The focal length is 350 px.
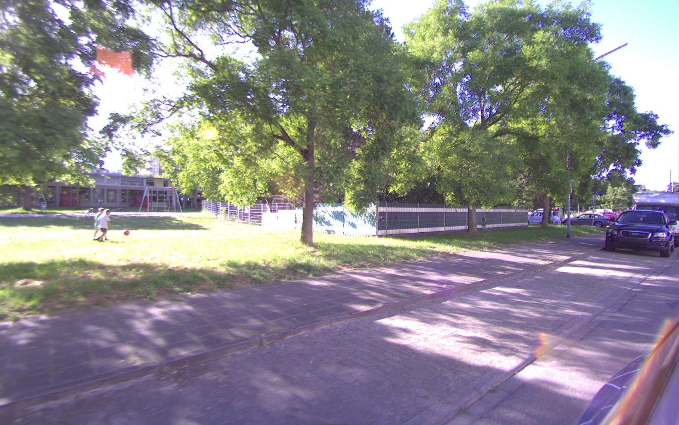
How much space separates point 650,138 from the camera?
19167mm

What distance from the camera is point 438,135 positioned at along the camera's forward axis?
12400 mm

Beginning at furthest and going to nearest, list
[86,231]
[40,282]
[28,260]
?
[86,231] → [28,260] → [40,282]

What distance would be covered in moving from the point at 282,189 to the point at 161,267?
7367 mm

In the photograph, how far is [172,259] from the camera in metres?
8.13

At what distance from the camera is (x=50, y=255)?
8.32 metres

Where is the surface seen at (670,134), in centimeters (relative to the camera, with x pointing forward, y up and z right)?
(1912, 386, 1827)

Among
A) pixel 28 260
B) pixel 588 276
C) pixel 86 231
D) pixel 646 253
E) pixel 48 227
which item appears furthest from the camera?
pixel 48 227

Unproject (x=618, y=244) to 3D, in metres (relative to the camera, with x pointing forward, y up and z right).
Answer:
(13.48, -1.32, 10.87)

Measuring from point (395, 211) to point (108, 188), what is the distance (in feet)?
159

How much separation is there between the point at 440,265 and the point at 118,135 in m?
9.37

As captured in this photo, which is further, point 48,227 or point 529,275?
point 48,227

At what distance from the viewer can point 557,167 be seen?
16.8 meters

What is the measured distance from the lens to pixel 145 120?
1013 centimetres

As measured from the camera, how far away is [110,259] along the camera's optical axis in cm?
801

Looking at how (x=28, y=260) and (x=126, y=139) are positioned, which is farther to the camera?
(x=126, y=139)

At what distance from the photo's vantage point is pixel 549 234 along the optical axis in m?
17.9

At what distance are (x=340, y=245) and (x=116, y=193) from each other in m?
51.2

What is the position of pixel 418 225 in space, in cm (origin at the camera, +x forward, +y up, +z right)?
(1760, -84, 417)

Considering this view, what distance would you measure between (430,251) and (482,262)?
5.59 ft

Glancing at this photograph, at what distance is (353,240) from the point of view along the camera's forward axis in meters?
13.0

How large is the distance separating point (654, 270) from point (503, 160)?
542 cm

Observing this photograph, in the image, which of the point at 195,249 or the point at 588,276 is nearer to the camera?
the point at 588,276
